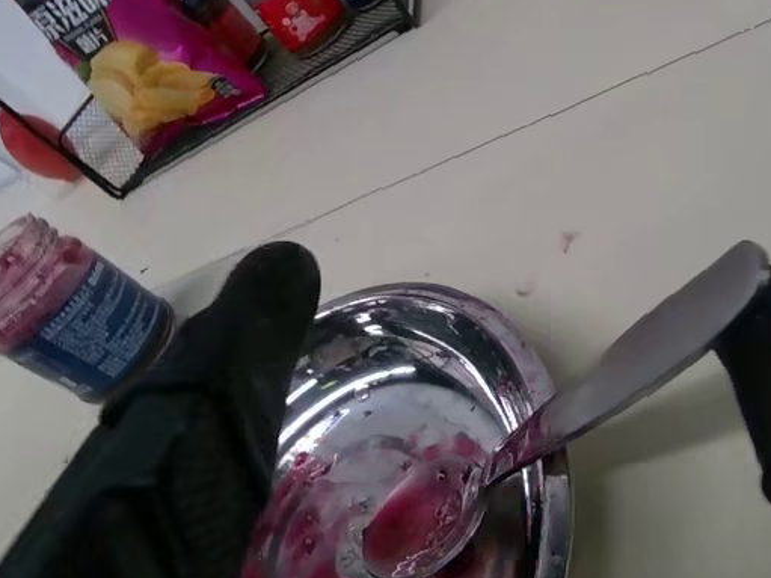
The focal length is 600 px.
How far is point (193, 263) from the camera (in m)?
0.337
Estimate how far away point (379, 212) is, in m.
0.266
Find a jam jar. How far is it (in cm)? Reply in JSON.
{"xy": [61, 314], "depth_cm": 24.3}
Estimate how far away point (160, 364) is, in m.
0.073
